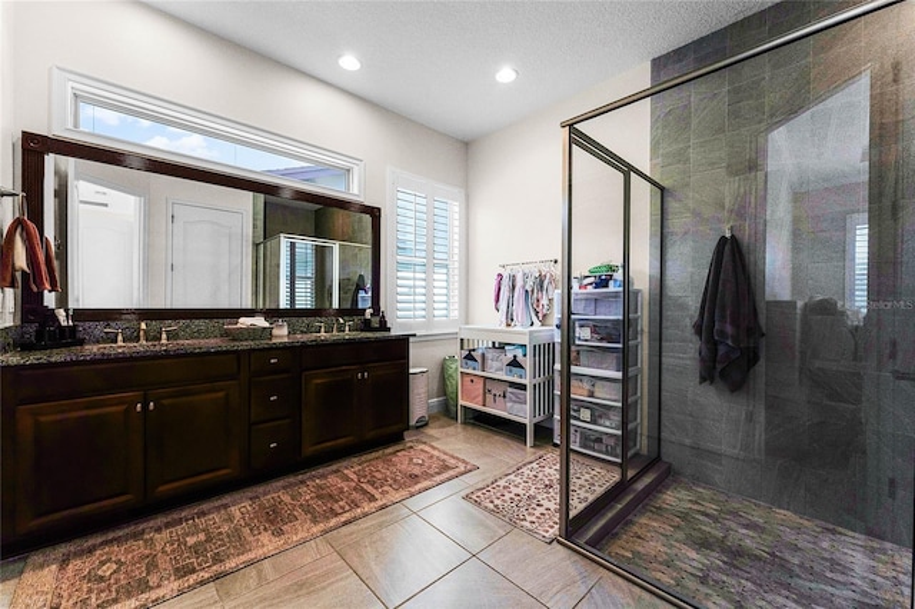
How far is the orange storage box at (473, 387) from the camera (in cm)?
370.5
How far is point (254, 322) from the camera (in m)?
2.74
